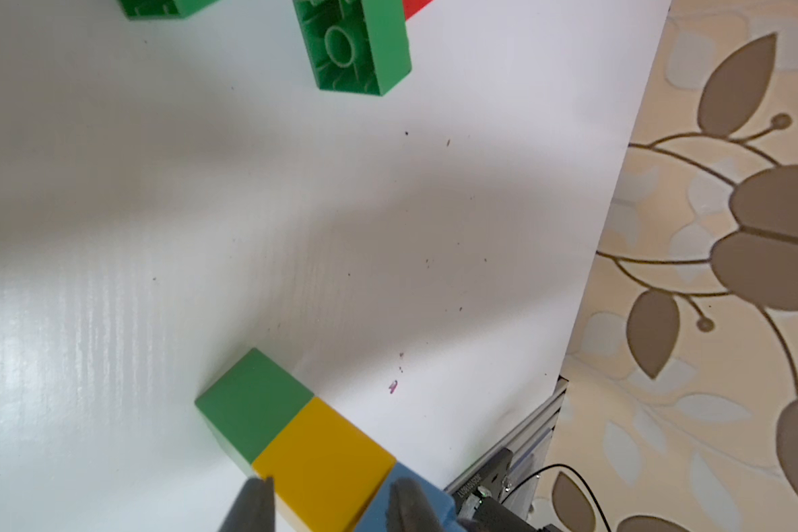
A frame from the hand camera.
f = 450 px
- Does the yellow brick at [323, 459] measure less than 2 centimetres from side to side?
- no
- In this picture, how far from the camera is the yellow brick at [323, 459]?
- 14.1 centimetres
